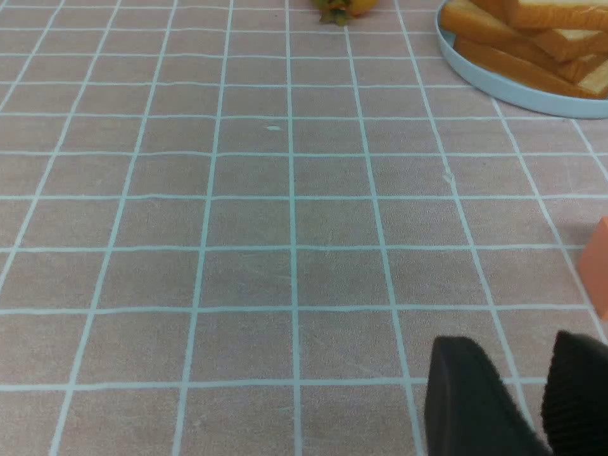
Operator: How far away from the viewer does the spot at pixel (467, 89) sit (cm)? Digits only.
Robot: 46.8
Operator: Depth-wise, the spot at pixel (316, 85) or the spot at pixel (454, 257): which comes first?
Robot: spot at pixel (454, 257)
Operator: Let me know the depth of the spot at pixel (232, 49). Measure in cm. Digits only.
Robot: 52.7
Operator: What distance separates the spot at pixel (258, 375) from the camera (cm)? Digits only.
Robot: 27.3
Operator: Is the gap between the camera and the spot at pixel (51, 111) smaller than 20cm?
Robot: nope
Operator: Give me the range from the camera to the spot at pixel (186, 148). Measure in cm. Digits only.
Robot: 40.7
